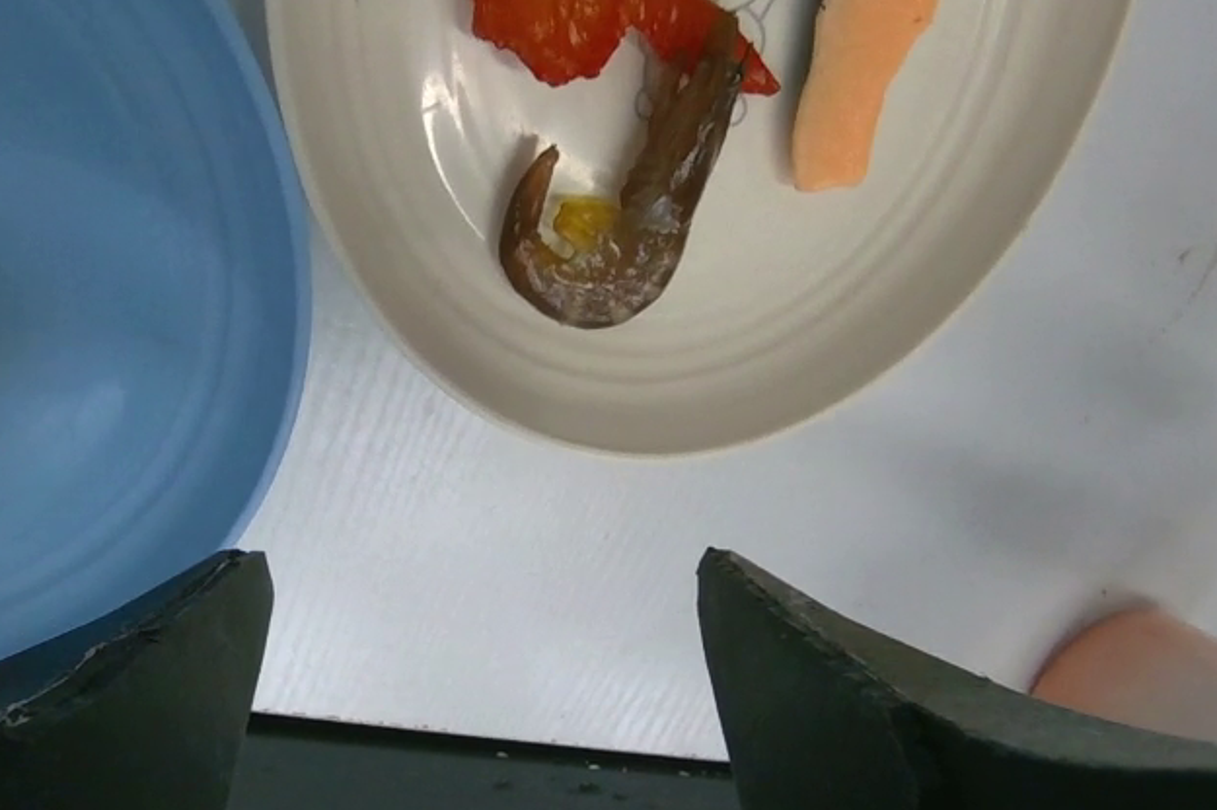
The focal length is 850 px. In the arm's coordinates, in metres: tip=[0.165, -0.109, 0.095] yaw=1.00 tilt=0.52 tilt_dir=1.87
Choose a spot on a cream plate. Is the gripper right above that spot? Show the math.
Cream plate: at (824, 279)
Going straight down, the gripper lands at: (378, 404)
Offset right in the picture: about 0.128 m
Offset up in the picture: about 0.021 m
Picture right, in the arm's axes = (cos(yaw), sin(yaw)) = (cos(1.00), sin(1.00)) = (0.540, 0.841)
Picture up, in the arm's axes = (-sin(yaw), cos(yaw)) = (-0.841, 0.540)
Move = offset right * picture right + offset up * picture up = 0.128 * (0.540, 0.841) + 0.021 * (-0.841, 0.540) = (0.051, 0.119) m
Goal = tip + move = (0.165, -0.109) + (0.051, 0.119) = (0.216, 0.010) m
Distance to move = sqrt(0.051^2 + 0.119^2) = 0.129 m
Lined up (within 0.02 m)? 0.129 >= 0.02, so no
